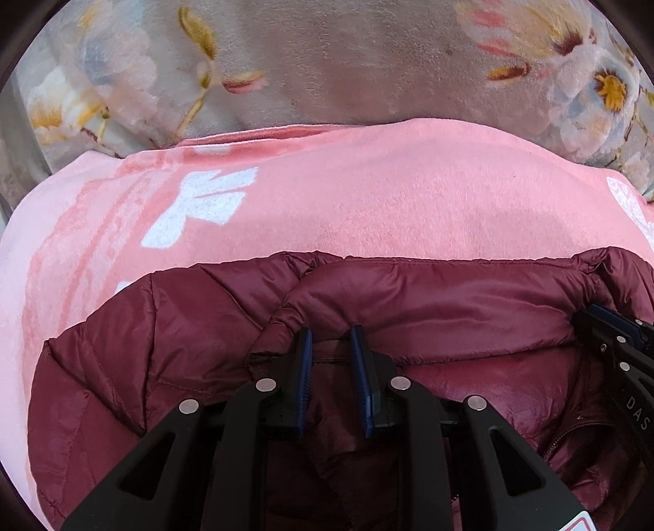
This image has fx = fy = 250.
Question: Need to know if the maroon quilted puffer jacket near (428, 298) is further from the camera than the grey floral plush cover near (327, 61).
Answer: No

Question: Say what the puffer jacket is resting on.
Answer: Soft pink fabric with white shapes

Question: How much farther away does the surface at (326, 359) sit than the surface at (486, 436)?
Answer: 5.7 cm

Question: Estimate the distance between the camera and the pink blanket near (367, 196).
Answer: 16.5 cm

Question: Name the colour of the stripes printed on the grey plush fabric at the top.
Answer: It has flowers, not stripes.

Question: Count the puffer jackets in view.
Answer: There is one puffer jacket.

